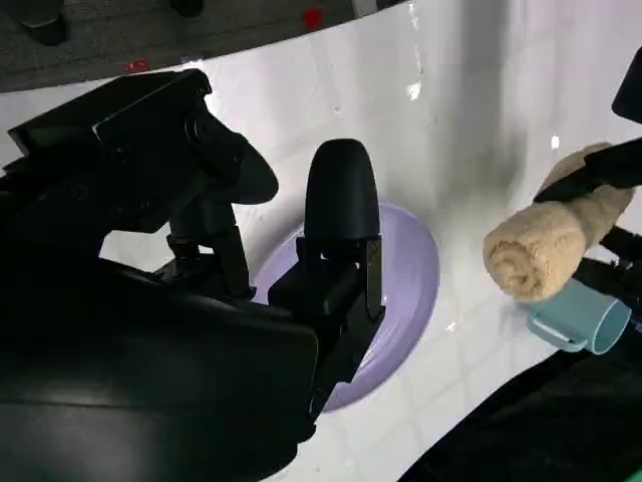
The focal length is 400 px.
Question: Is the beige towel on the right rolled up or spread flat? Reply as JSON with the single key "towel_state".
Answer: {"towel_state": "rolled up"}

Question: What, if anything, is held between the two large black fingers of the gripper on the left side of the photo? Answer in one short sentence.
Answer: Nothing appears to be held between those fingers.

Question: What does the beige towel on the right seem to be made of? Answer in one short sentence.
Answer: It seems to be made of soft, fuzzy fabric.

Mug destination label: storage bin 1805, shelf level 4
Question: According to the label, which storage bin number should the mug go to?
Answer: Storage bin 1805

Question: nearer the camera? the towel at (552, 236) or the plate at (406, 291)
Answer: The towel

